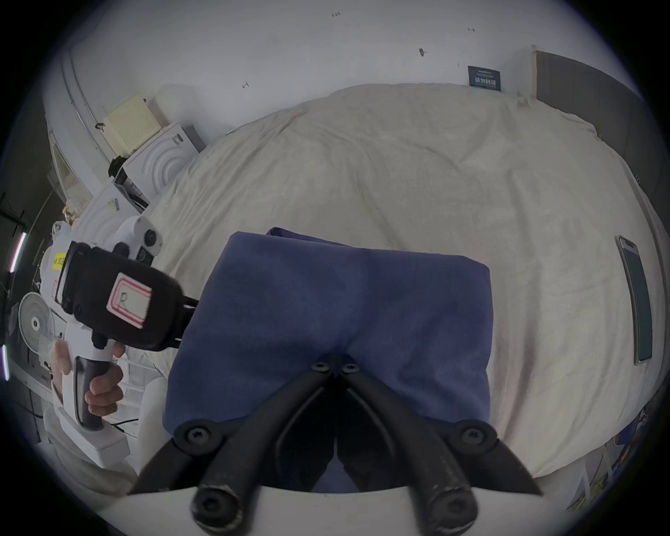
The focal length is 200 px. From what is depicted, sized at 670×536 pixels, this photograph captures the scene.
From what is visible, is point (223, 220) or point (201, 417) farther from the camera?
point (223, 220)

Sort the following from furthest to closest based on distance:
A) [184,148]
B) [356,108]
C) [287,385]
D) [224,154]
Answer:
[184,148] > [224,154] > [356,108] > [287,385]

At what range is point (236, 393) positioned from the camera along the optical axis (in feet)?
0.296

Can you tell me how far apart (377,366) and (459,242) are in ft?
0.391

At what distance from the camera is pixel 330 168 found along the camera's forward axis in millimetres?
250

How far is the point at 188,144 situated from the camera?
3.324 ft

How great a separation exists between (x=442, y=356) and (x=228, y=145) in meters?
0.908

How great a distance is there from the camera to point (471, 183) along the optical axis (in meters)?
0.170

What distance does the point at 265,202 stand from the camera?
0.255 m

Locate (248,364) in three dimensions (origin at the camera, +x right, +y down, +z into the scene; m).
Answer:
(-0.050, 0.056, 0.101)

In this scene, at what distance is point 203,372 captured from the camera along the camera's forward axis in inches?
3.71

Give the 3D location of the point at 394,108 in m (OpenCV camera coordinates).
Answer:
(0.137, -0.370, 0.348)

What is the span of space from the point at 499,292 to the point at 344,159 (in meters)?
0.247

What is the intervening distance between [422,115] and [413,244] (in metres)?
0.333

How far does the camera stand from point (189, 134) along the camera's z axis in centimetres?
108.3

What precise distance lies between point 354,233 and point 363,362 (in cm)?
11.5

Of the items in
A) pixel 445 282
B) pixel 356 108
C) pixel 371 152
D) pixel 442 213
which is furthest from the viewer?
pixel 356 108

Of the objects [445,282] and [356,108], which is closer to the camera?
[445,282]

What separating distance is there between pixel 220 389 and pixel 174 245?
0.330 metres

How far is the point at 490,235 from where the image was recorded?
137mm

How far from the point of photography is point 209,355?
0.327ft

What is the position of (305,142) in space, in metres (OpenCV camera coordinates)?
(-0.058, -0.244, 0.333)
